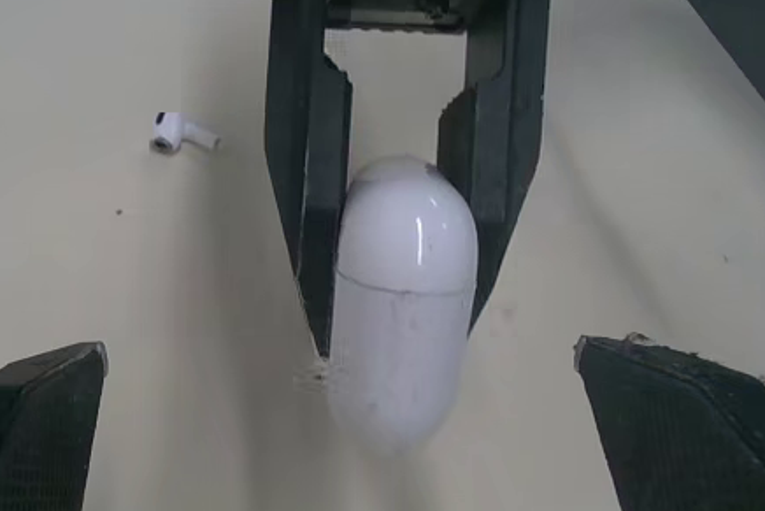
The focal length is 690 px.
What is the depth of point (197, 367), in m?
0.21
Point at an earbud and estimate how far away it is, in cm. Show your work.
Position in the image: (174, 129)
Endpoints: (155, 133), (214, 133)
Apparent size = 214 − 155 = 59 px
Actual size ≈ 2.4 cm
Distance = focal length × actual size / apparent size = 690 × 2.4 / 59 = 28.1 cm
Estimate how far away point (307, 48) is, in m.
0.12
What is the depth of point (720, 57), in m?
0.33
